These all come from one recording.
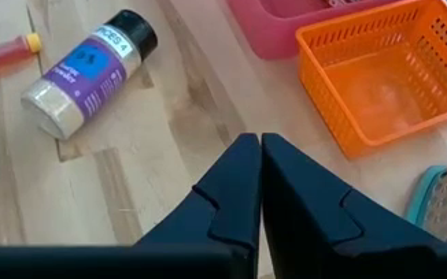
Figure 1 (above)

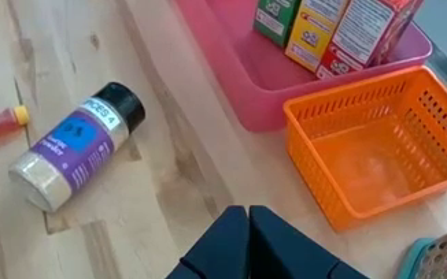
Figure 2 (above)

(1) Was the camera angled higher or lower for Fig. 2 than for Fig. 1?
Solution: higher
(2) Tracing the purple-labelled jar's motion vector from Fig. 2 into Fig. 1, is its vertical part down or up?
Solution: up
